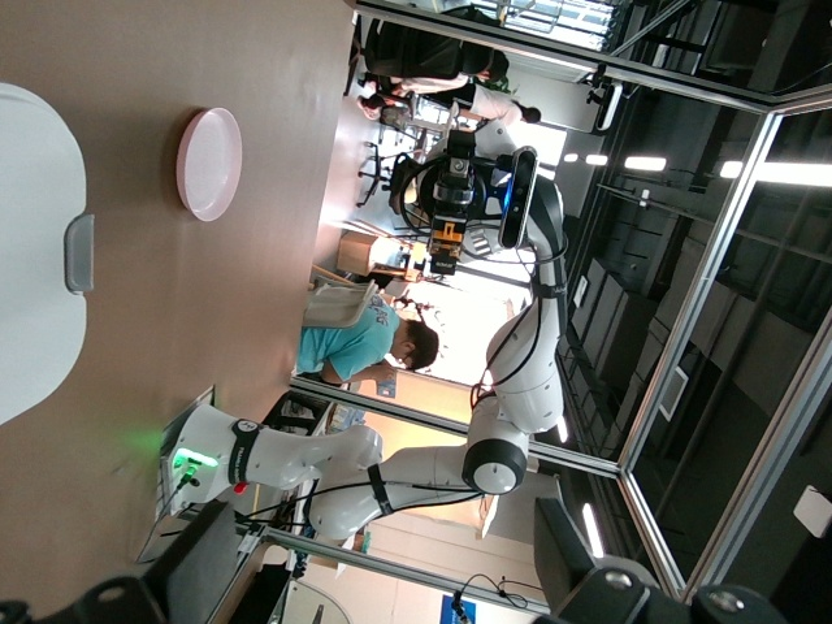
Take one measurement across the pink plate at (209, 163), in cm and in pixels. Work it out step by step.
Actual size ≈ 17.5 cm
Edges: (209, 109), (209, 221)
Size in the image = 221 − 109 = 112 px
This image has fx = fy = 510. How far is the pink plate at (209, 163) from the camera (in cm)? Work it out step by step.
Distance = focal length × actual size ÷ size in the image = 510 × 17.5 ÷ 112 = 79.7 cm
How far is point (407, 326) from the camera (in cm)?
230.6
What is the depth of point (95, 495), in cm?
74.5
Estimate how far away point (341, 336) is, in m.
2.104
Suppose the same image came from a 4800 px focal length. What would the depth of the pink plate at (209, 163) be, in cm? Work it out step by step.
Distance = focal length × actual size ÷ size in the image = 4800 × 17.5 ÷ 112 = 750.0 cm
